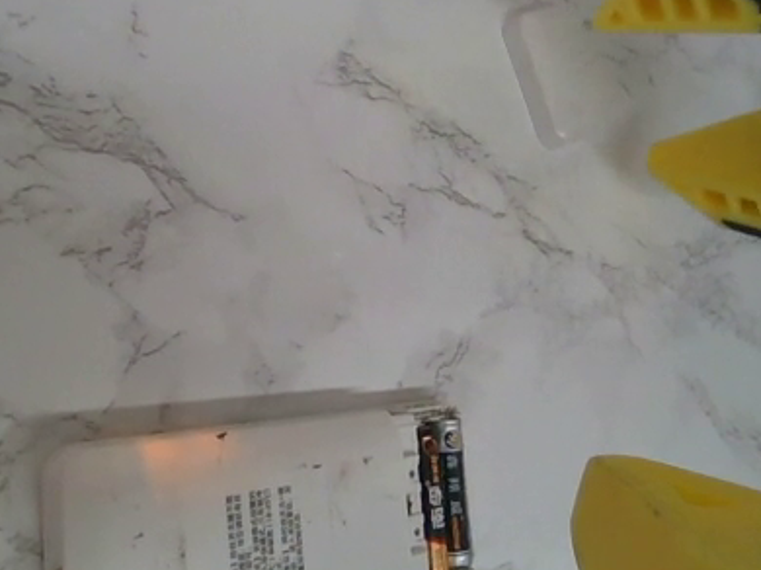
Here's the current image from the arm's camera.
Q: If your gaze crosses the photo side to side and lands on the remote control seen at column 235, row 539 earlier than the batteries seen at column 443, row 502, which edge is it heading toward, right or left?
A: right
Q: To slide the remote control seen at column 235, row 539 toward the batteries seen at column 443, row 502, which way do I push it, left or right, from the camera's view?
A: right
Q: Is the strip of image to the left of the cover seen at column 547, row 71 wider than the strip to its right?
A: yes
